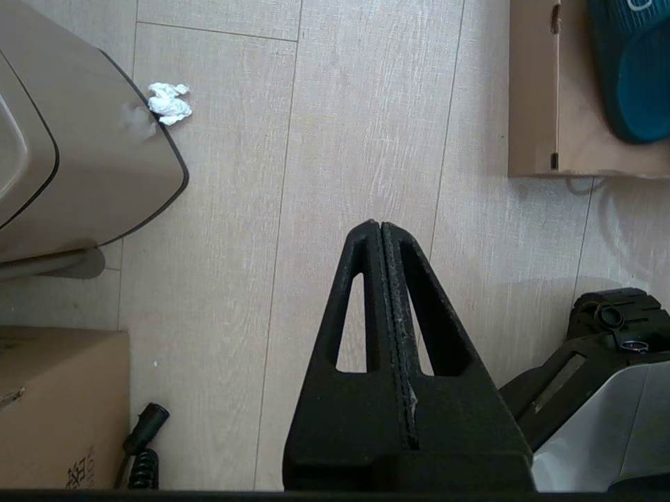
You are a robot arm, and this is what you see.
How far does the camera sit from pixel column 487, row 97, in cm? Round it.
About 60 centimetres.

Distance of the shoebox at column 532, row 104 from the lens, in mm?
Looks like 535 millimetres.

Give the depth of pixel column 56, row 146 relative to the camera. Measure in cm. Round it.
About 31 centimetres from the camera.

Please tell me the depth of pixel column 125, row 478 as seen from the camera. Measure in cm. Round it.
It's roughly 62 centimetres from the lens.

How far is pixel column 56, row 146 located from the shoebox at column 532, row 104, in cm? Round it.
I'd say 49 centimetres.

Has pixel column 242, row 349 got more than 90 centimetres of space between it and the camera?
no

